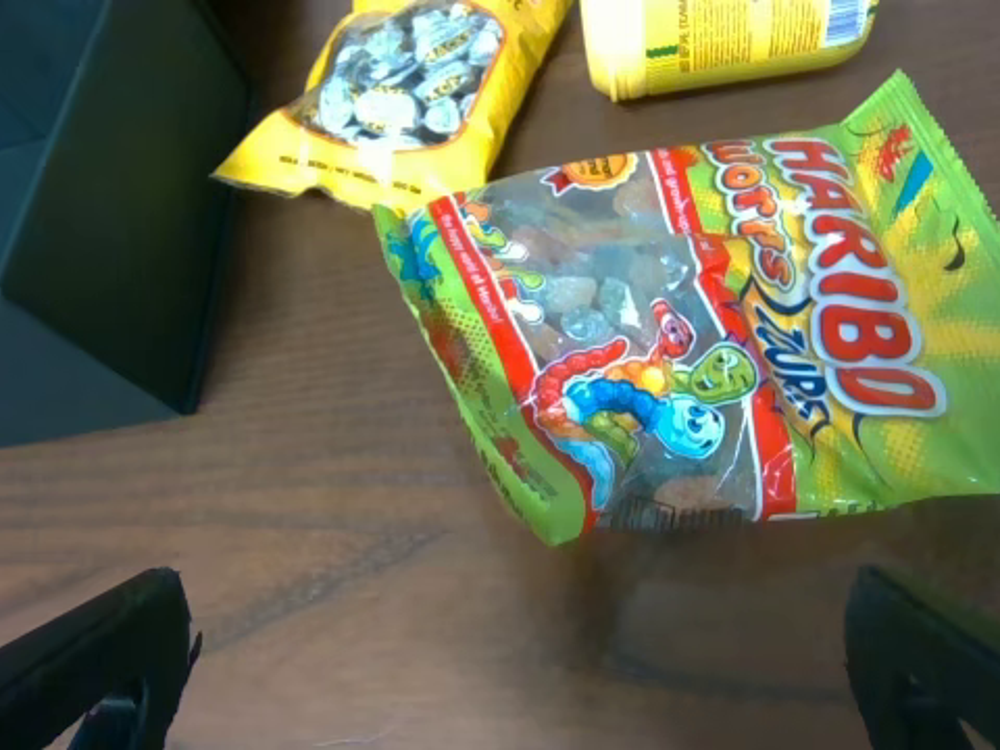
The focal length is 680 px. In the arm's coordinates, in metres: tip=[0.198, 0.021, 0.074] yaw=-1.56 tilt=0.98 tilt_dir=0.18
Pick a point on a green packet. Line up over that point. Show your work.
Green packet: pixel (746, 336)
Where the gripper would land: (589, 683)
Gap right in the picture ≈ 0.049 m
Gap up in the picture ≈ 0.079 m
Picture right, in the arm's axes = (cos(yaw), sin(yaw)) = (cos(-1.56), sin(-1.56)) = (0.011, -1.000)
Picture up, in the arm's axes = (-sin(yaw), cos(yaw)) = (1.000, 0.011)
Move = gap right × picture right + gap up × picture up = 0.049 × (0.011, -1.000) + 0.079 × (1.000, 0.011) = (0.080, -0.048) m
Goal = tip + move = (0.198, 0.021) + (0.080, -0.048) = (0.278, -0.027) m
Distance to move = √(0.080² + (-0.048)²) = 0.093 m
Lined up before moving (within 0.02 m)? 0.093 ≥ 0.02, so no
